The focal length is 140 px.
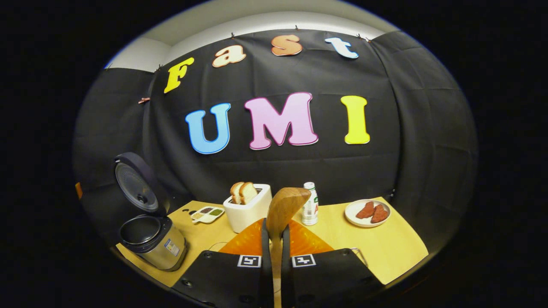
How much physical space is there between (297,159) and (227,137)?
41.0 centimetres

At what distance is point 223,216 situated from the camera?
595mm

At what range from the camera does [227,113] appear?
719mm

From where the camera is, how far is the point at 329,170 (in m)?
0.701

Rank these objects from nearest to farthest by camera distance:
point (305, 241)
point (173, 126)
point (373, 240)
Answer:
point (305, 241), point (373, 240), point (173, 126)

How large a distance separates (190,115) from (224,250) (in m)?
0.913

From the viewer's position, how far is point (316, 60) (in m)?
0.623

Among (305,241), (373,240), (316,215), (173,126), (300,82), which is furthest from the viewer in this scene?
(173,126)

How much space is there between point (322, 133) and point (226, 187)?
2.131 ft

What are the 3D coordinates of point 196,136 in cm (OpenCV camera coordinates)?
(-48.1, -14.3, 74.7)

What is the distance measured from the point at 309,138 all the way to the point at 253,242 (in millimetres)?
664

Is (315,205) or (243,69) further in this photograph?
(243,69)

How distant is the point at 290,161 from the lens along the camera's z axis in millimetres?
717

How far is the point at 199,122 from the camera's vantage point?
73.5 cm

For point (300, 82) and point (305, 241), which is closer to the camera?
point (305, 241)

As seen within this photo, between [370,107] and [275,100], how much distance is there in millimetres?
573

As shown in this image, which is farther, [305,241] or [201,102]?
[201,102]

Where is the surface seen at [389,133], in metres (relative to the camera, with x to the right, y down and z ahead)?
(0.727, -0.170, 0.628)

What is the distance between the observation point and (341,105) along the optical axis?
2.128ft

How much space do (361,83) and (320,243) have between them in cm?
94.1

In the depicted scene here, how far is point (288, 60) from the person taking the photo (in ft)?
2.108

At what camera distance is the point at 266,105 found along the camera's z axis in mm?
695

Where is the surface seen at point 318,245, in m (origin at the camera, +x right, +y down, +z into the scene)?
(0.033, 0.075, 0.078)
